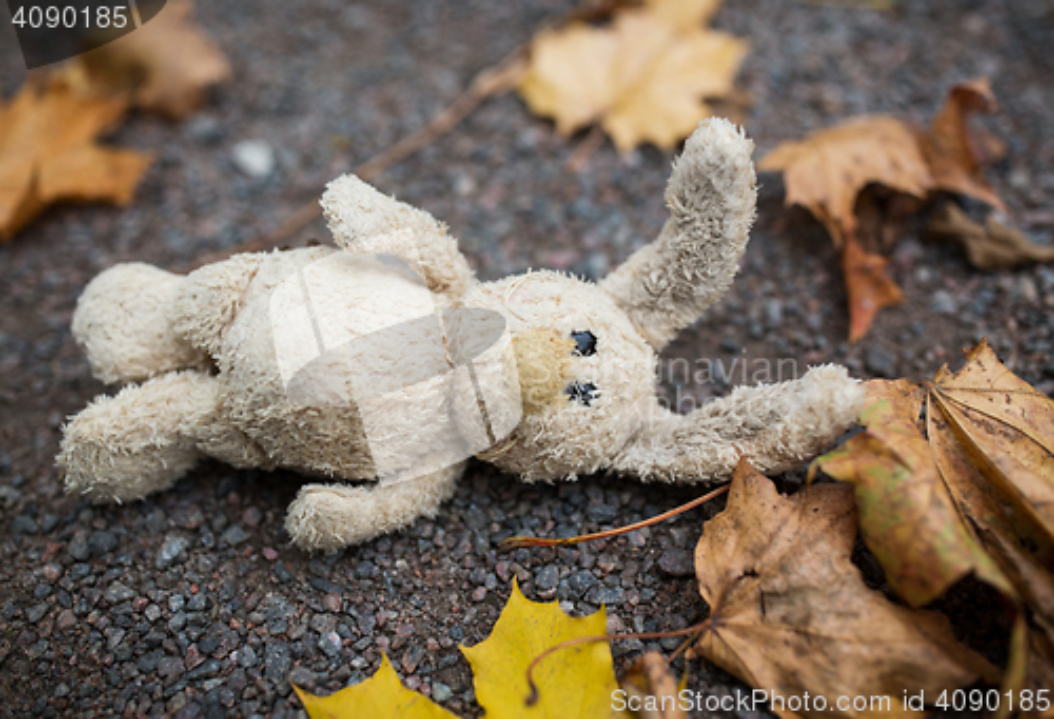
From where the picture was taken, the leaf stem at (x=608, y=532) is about 0.262 metres away.
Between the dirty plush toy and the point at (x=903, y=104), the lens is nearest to the dirty plush toy.
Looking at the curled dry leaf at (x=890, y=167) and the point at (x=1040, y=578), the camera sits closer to the point at (x=1040, y=578).
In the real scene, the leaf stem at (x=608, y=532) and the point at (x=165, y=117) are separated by 0.319 metres, point to point.
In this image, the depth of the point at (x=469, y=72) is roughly 0.446 metres.
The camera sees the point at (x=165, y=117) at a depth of 0.430 metres.
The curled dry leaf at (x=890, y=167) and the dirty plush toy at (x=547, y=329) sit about 0.183 metres from each other.
